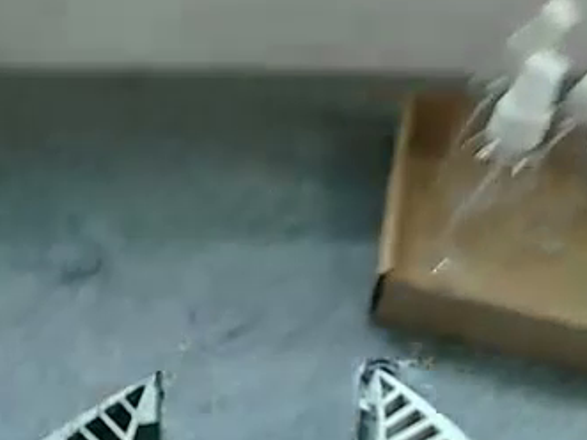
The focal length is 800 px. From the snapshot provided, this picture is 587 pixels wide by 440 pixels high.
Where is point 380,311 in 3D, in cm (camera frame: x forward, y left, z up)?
(39.2, -4.2, -4.4)

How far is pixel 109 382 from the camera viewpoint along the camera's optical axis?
14.21 inches

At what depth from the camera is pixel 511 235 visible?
427 millimetres

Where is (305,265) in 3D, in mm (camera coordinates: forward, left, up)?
(408, -6, -23)

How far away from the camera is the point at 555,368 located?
1.251 feet

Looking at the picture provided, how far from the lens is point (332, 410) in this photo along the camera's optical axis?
1.179ft

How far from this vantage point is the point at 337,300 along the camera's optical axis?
0.396 m

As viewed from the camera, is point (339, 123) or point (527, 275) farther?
point (339, 123)

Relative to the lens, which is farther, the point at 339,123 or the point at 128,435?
the point at 339,123

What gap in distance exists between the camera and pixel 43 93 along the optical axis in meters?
0.475

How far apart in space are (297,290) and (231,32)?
22.6 cm

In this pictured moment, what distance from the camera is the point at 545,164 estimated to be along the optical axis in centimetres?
45.8

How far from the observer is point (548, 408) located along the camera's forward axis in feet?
1.205

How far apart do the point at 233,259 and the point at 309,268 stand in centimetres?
3.9

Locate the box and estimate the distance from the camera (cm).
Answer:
[529,330], 37.7 cm

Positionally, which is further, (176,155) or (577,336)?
(176,155)

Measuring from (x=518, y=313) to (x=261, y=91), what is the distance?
0.665 feet

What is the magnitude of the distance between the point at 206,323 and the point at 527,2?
1.051 ft
